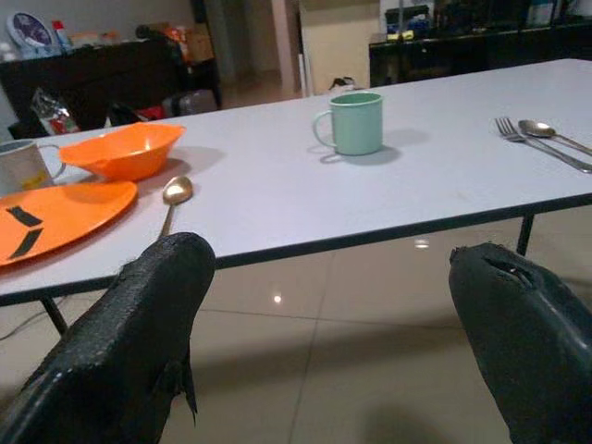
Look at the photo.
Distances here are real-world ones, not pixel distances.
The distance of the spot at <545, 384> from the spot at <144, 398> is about 69 mm.
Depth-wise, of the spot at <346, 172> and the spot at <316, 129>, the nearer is the spot at <346, 172>.
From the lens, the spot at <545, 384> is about 65 mm away.
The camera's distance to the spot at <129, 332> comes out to 61 mm.
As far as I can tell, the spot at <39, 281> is 369 mm from the camera.
